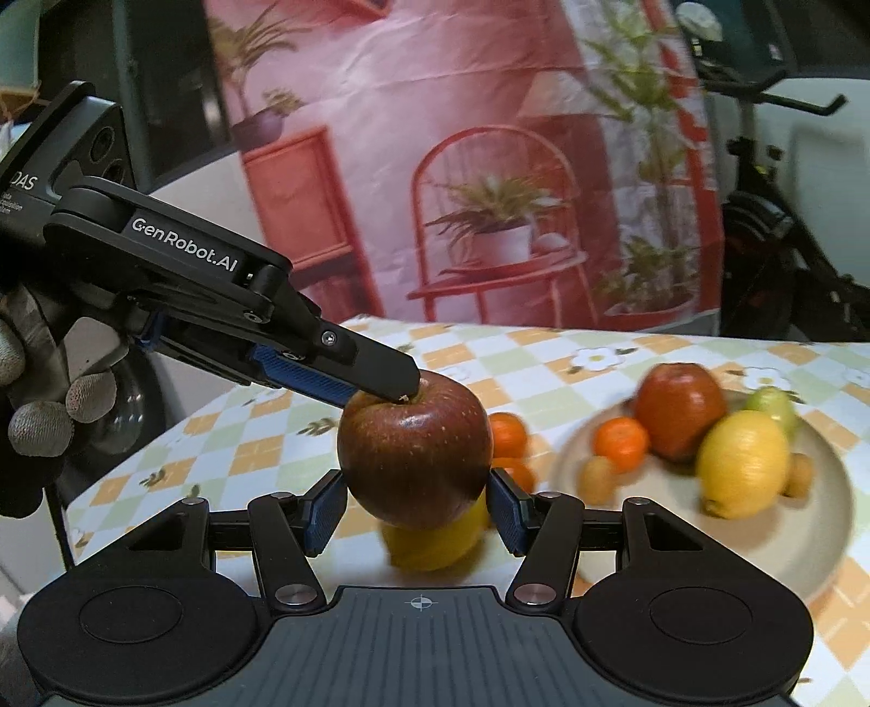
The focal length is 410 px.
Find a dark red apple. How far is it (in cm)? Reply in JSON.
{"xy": [415, 462], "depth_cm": 12.3}
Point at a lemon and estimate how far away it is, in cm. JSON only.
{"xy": [741, 465], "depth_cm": 15.1}
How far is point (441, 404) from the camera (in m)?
0.13
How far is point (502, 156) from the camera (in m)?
0.82
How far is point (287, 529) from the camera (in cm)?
8.0
